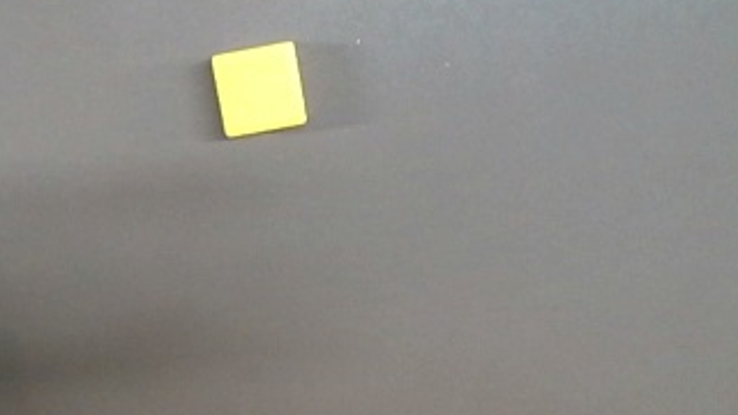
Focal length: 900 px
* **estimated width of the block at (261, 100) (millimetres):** 51
